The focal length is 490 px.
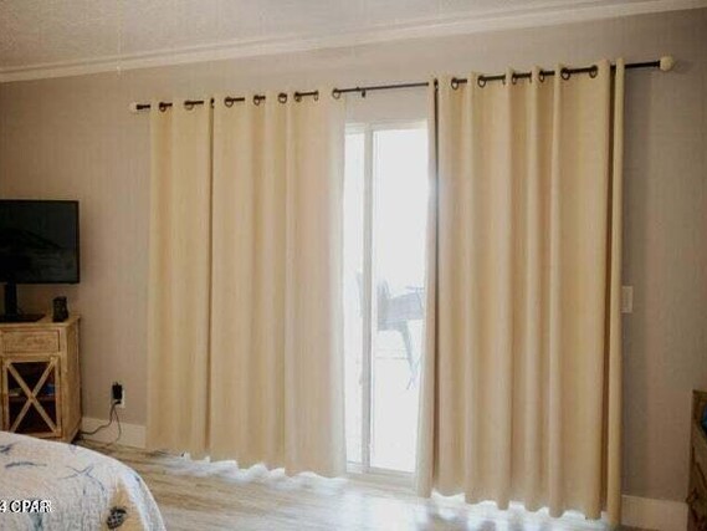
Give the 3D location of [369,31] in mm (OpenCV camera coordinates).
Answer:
(88, -1266, 2660)

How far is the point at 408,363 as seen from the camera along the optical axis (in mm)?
3662

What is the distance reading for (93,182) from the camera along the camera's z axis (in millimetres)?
3265

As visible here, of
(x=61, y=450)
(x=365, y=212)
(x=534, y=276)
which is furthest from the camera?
(x=365, y=212)

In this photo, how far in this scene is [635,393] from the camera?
2374 millimetres

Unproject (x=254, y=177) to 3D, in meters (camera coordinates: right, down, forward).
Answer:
(-0.57, -0.50, 2.80)

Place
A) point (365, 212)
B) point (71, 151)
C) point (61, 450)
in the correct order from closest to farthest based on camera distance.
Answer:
point (61, 450) < point (365, 212) < point (71, 151)

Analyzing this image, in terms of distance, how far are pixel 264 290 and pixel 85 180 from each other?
1.55m

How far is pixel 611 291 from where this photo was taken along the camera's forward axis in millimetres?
2259

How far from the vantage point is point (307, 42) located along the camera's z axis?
2776 mm

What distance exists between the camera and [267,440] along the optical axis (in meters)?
2.80

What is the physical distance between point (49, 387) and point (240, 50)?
2.38 metres

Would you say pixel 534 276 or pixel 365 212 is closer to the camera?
pixel 534 276

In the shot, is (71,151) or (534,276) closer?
(534,276)

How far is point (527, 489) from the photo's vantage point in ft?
7.87

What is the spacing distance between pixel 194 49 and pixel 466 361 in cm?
240

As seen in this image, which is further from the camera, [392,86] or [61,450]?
[392,86]

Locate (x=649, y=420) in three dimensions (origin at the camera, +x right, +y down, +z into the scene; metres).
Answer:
(1.43, 0.75, 2.36)

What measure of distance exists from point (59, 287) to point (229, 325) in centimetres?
139

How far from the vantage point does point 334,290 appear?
8.83 feet

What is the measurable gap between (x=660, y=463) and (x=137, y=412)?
3049 millimetres

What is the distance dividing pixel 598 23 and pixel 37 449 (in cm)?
287

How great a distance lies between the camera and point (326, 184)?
2671 millimetres
